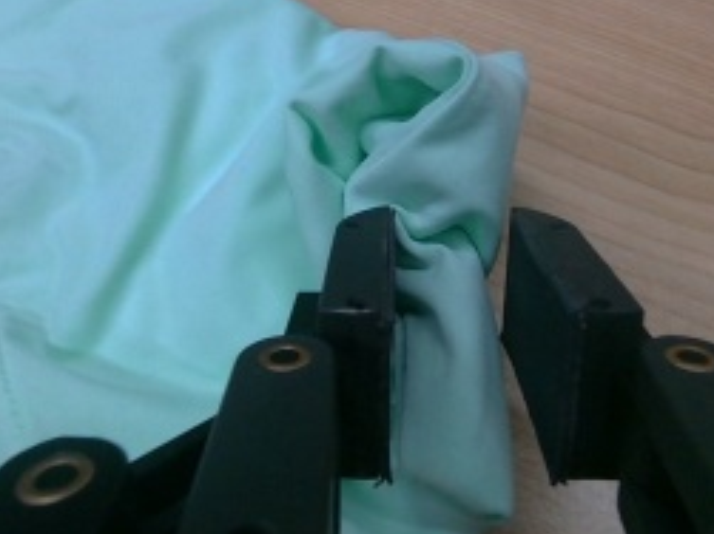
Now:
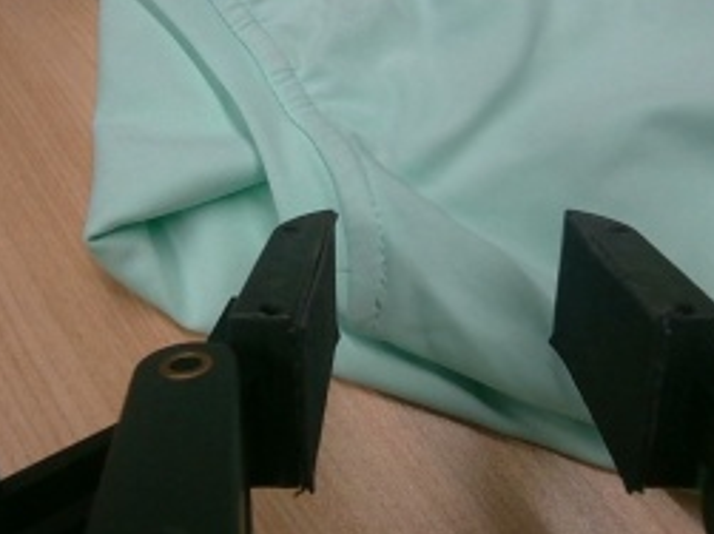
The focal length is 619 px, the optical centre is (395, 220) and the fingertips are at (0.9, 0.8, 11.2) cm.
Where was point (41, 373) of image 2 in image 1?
out of view
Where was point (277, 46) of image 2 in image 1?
out of view
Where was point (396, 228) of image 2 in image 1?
[31, 408]
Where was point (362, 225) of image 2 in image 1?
out of view
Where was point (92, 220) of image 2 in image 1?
out of view
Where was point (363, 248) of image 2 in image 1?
[1, 442]
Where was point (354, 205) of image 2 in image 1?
out of view
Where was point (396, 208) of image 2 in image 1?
[31, 388]
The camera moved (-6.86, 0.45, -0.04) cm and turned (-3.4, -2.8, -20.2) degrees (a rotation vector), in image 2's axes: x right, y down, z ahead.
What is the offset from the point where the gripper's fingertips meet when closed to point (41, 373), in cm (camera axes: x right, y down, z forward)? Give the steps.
Same point in image 1: out of view, so can't triangulate
Depth: about 12.1 cm
Right of the camera = (x - centre x) * depth / focal length = (41 - 395) * 12.1 / 619 = -6.9 cm
Down from the camera = (y - centre y) * depth / focal length = (373 - 220) * 12.1 / 619 = 3.0 cm
From the fingertips = (right, down, depth) - fingertips = (-6.9, 3.0, 12.1) - (0.9, 0.8, 11.2) = (-7.8, 2.2, 0.9) cm
Is that point where the fingertips would close? no
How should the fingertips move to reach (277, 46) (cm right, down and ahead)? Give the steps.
Same point in image 1: out of view, so can't triangulate
Depth: about 16.0 cm
Right of the camera = (x - centre x) * depth / focal length = (277 - 395) * 16.0 / 619 = -3.1 cm
Down from the camera = (y - centre y) * depth / focal length = (46 - 220) * 16.0 / 619 = -4.5 cm
From the fingertips = (right, down, depth) - fingertips = (-3.1, -4.5, 16.0) - (0.9, 0.8, 11.2) = (-4.0, -5.3, 4.8) cm
Is that point where the fingertips would close? no
